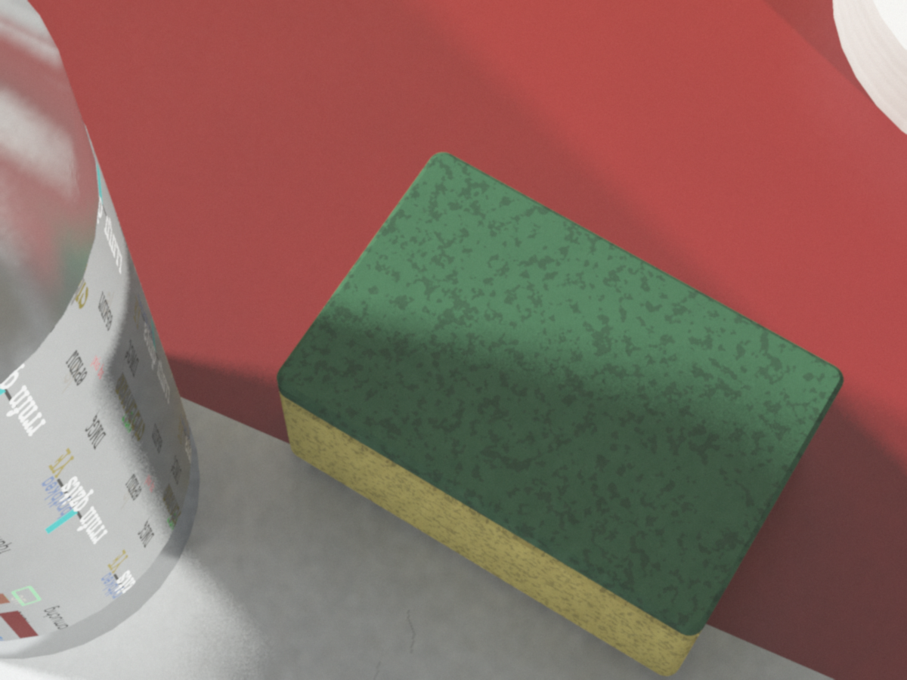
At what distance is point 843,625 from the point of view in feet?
1.143

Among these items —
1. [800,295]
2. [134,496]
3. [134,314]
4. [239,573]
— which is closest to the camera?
[134,314]

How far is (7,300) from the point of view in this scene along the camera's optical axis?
222 millimetres

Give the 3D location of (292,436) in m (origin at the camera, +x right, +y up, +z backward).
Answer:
(-0.032, -0.019, -0.347)

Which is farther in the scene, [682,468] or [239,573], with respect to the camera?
[239,573]

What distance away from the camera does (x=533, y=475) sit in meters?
0.317

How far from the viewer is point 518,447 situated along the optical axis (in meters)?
0.319

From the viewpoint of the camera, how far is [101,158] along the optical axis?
387 millimetres

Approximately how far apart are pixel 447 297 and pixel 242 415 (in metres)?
0.059

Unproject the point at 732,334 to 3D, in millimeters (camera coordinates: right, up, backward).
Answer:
(52, 1, -329)

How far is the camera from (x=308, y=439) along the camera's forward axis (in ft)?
1.123

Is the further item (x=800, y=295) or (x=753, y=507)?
(x=800, y=295)

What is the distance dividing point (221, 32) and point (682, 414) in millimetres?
149

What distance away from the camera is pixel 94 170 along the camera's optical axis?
24.6cm

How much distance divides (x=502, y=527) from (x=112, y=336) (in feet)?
0.295

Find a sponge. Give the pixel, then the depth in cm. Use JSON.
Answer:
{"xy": [553, 409], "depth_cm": 32.2}

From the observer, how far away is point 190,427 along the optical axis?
0.362m

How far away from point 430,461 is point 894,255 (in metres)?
0.125
